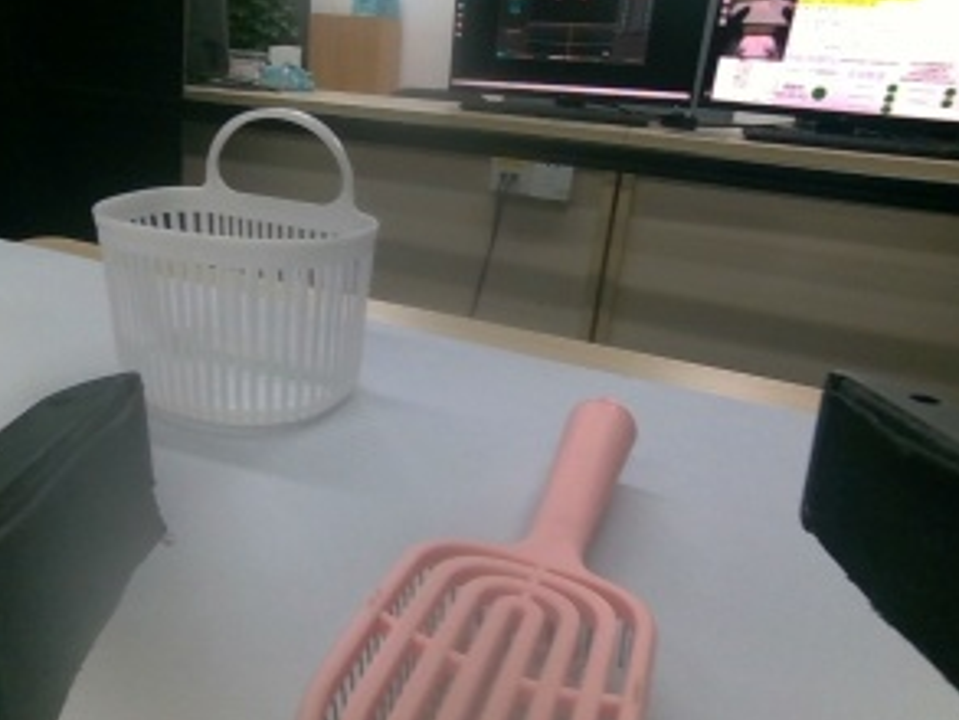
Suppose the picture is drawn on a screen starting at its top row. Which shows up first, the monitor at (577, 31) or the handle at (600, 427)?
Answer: The monitor.
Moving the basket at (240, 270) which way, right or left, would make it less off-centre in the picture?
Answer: Right.
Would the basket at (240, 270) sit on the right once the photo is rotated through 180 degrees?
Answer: Yes.
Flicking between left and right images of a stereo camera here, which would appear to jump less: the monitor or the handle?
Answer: The monitor.
